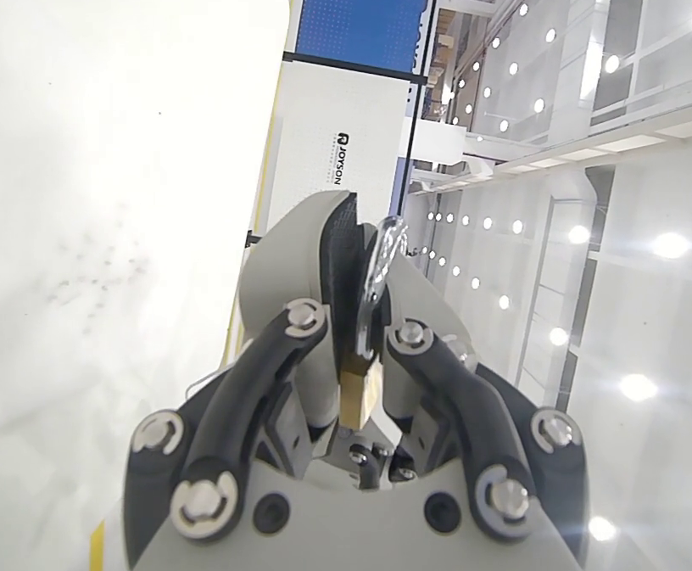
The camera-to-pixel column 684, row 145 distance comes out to 363 cm.
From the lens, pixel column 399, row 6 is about 268 cm away.
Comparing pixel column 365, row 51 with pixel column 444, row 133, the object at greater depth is pixel column 444, row 133.
